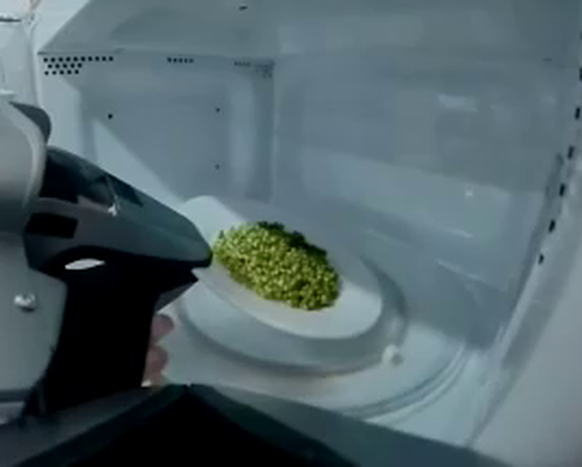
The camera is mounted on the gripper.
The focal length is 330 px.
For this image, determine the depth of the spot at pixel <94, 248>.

Around 94 mm.

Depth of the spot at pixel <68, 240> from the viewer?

About 84 mm from the camera.

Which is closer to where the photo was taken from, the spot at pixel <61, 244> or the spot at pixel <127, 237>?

The spot at pixel <61, 244> sits closer.

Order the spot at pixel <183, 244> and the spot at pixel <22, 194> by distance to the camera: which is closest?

The spot at pixel <22, 194>, by the look of it.

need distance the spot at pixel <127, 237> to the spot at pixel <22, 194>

About 44 mm, straight-line.

